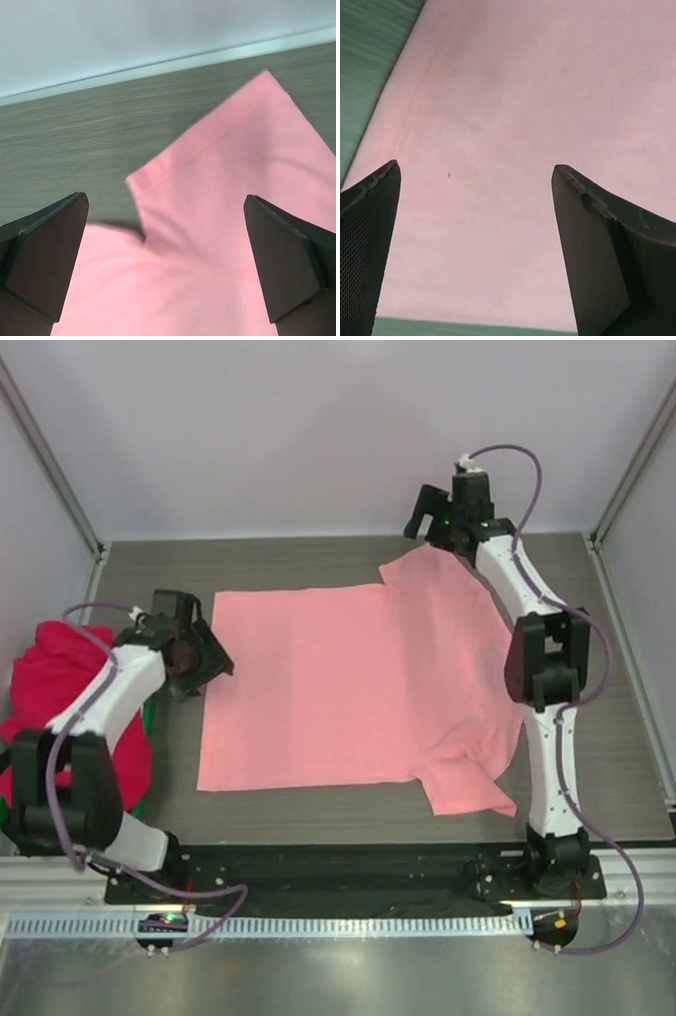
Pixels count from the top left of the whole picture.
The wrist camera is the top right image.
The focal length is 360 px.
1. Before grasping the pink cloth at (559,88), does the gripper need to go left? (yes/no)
no
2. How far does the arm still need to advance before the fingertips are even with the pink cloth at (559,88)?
I'd say 80mm.
